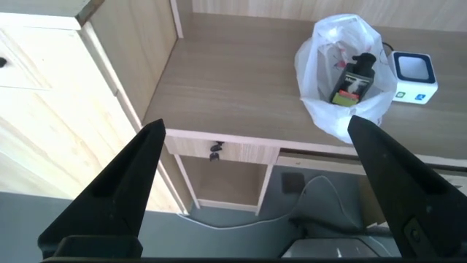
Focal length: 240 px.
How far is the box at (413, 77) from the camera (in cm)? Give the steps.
True size ≈ 12.6 cm
Opposite edges: (410, 52), (417, 103)
Size in pixels = √((417 - 410)² + (103 - 52)²) = 51 px
Depth = focal length × true size / size in pixels = 240 × 12.6 / 51 = 59.3 cm
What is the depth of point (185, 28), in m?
0.734
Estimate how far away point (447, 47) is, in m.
0.715
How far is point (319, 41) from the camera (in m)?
0.644
